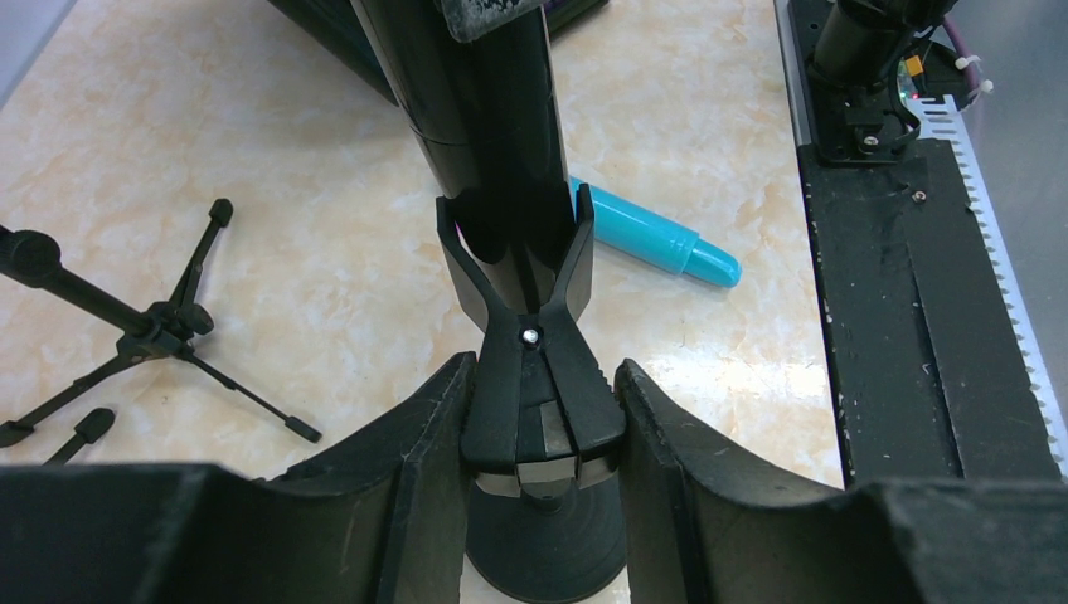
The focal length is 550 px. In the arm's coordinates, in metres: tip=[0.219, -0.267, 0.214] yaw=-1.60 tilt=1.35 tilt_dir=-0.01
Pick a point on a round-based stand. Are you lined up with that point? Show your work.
Round-based stand: at (547, 550)
Going straight down, the gripper lands at: (542, 372)
Error right in the picture ≈ -0.015 m
Error up in the picture ≈ -0.035 m
Picture right, in the arm's axes = (cos(yaw), sin(yaw)) = (cos(-1.60), sin(-1.60)) = (-0.029, -1.000)
Picture up, in the arm's axes = (-sin(yaw), cos(yaw)) = (1.000, -0.029)
Move = error right * picture right + error up * picture up = -0.015 * (-0.029, -1.000) + (-0.035) * (1.000, -0.029) = (-0.035, 0.016) m
Goal = tip + move = (0.219, -0.267) + (-0.035, 0.016) = (0.184, -0.251) m
Length of the move = sqrt((-0.035)^2 + 0.016^2) = 0.038 m
Lined up (within 0.02 m)? 0.038 >= 0.02, so no
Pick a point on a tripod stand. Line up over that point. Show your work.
Tripod stand: at (161, 327)
Going straight down, the gripper lands at: (542, 372)
Error right in the picture ≈ -0.255 m
Error up in the picture ≈ 0.090 m
Picture right, in the arm's axes = (cos(yaw), sin(yaw)) = (cos(-1.60), sin(-1.60)) = (-0.029, -1.000)
Picture up, in the arm's axes = (-sin(yaw), cos(yaw)) = (1.000, -0.029)
Move = error right * picture right + error up * picture up = -0.255 * (-0.029, -1.000) + 0.090 * (1.000, -0.029) = (0.097, 0.252) m
Goal = tip + move = (0.219, -0.267) + (0.097, 0.252) = (0.316, -0.015) m
Length of the move = sqrt(0.097^2 + 0.252^2) = 0.270 m
Already lined up (within 0.02 m)? 0.270 >= 0.02, so no
